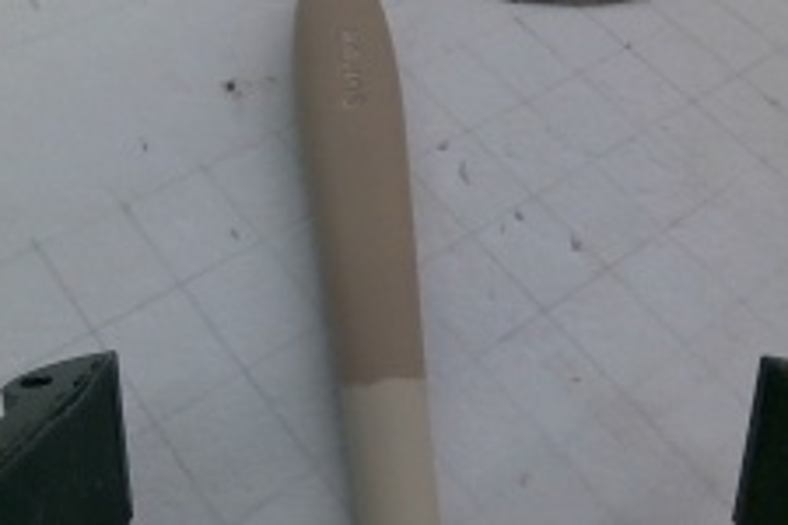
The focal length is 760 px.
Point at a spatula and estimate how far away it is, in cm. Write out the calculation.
Pixel: (383, 341)
Opposite edges: (335, 373), (425, 362)
Size in pixels = √((425 − 335)² + (373 − 362)²) = 91 px
Actual size ≈ 1.7 cm
Depth = focal length × actual size ÷ size in pixels = 760 × 1.7 ÷ 91 = 14.2 cm
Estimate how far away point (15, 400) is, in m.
0.085
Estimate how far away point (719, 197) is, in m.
0.181
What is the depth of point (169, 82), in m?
0.181
